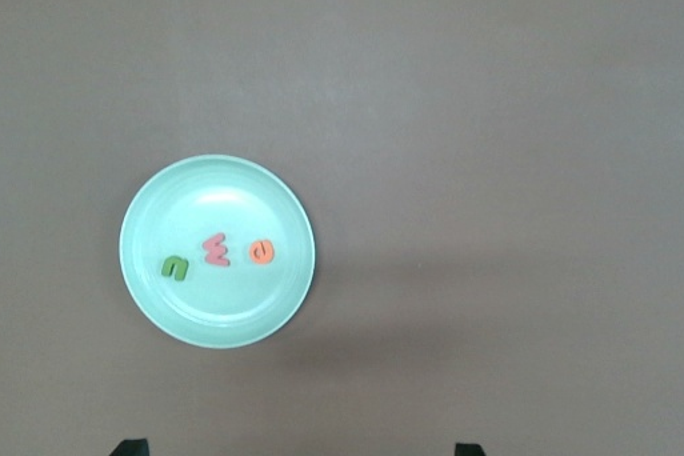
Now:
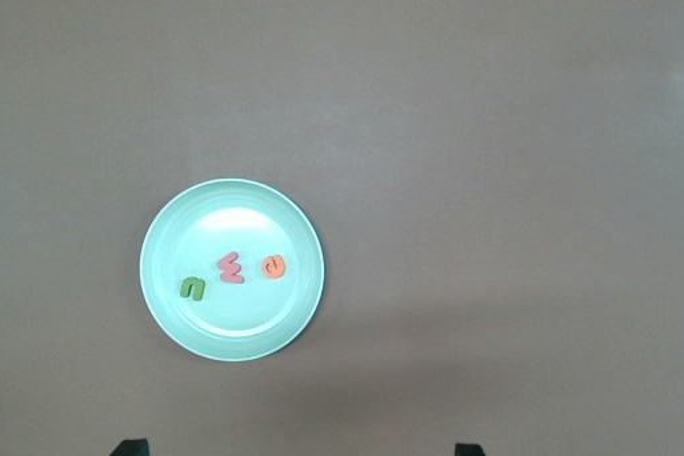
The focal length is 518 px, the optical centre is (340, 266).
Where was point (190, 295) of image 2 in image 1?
[171, 275]
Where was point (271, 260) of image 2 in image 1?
[259, 245]
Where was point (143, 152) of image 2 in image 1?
[129, 118]
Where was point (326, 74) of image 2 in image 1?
[333, 48]
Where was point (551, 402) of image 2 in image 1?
[536, 409]
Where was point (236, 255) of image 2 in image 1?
[223, 236]
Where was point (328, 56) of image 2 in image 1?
[337, 29]
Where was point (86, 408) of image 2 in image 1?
[57, 382]
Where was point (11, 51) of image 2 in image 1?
out of view
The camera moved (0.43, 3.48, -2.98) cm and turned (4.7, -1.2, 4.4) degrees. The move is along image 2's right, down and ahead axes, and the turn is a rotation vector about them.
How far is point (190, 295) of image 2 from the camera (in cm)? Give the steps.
In image 1: (171, 275)
Lens distortion: small
Without the rotation = (171, 275) rotated by (-4.7, 1.2, -4.4) degrees = (185, 330)
Disparity in y = 330 - 295 = 35 px
Pixels from centre = 330 - 266 = 64 px
Depth = (focal length · move down - pixels from centre · move ahead) / disparity = (518 · 3.48 - 64 · (-2.98)) / 35 = (1802.64 - (-190.72)) / 35 = 1993.36 / 35 = 57.0 cm
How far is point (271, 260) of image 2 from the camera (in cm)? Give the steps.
In image 1: (259, 245)
Lens distortion: small
Without the rotation = (259, 245) rotated by (-4.7, 1.2, -4.4) degrees = (270, 293)
Disparity in y = 293 - 260 = 33 px
Pixels from centre = 293 - 266 = 27 px
Depth = (focal length · move down - pixels from centre · move ahead) / disparity = (518 · 3.48 - 27 · (-2.98)) / 33 = (1802.64 - (-80.46)) / 33 = 1883.1 / 33 = 57.1 cm
